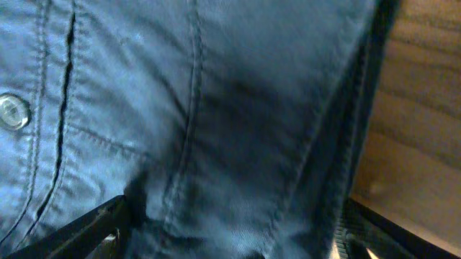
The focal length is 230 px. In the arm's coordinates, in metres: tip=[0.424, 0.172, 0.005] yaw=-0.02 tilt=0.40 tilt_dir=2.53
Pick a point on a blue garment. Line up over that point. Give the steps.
Blue garment: pixel (197, 97)
Going straight down, the gripper lands at: (227, 214)
Offset right in the picture ≈ -0.010 m
Offset up in the picture ≈ 0.047 m
Picture right, in the arm's axes = (cos(yaw), sin(yaw)) = (cos(-0.02), sin(-0.02)) = (1.000, -0.020)
Picture up, in the arm's axes = (-sin(yaw), cos(yaw)) = (0.020, 1.000)
Move = offset right · picture right + offset up · picture up = -0.010 · (1.000, -0.020) + 0.047 · (0.020, 1.000) = (-0.009, 0.047) m
Target = tip + move = (0.424, 0.172) + (-0.009, 0.047) = (0.415, 0.219) m
Length of the move = √((-0.009)² + 0.047²) = 0.048 m
Already lined up (within 0.02 m)? 0.048 ≥ 0.02, so no
